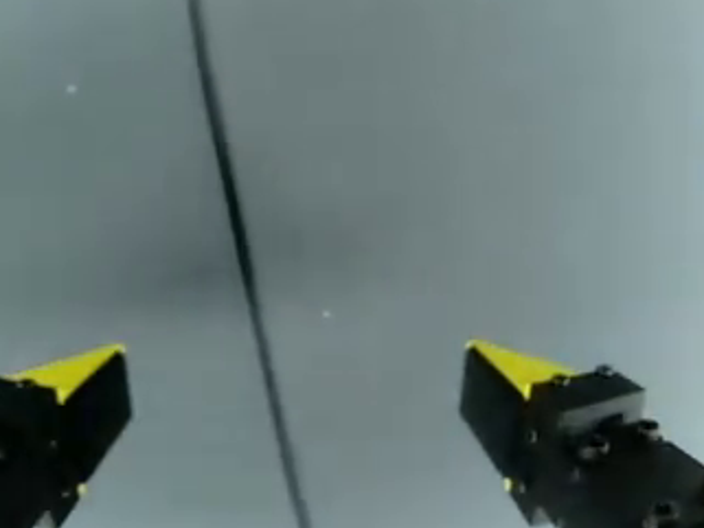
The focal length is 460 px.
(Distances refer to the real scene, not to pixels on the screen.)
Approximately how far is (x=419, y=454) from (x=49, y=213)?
218mm

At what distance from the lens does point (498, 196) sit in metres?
0.208

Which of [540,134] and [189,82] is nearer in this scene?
[189,82]

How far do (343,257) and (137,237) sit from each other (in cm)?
8.9

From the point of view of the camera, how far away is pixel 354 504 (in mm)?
237

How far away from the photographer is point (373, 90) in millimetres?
187

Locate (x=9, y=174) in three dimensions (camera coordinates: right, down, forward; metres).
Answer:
(-0.153, -0.035, 0.166)

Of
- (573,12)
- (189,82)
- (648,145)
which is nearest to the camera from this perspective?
(189,82)

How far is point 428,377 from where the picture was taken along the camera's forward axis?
0.223 m

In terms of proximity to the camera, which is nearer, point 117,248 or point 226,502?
point 117,248

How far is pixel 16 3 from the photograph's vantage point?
0.147m

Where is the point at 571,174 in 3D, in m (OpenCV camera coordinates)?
(0.111, -0.040, 0.213)

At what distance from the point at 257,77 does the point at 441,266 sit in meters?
0.116

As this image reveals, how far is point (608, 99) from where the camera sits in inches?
8.21

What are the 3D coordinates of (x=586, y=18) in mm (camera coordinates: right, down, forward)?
(128, -120, 197)

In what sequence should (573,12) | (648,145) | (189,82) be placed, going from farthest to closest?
(648,145), (573,12), (189,82)

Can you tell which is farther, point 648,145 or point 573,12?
point 648,145

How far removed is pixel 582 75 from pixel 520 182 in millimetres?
67

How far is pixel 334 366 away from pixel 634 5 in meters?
0.255

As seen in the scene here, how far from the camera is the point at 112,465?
8.20 inches

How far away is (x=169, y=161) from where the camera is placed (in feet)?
0.587

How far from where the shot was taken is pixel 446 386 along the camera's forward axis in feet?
0.742

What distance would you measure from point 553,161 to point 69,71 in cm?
22.9
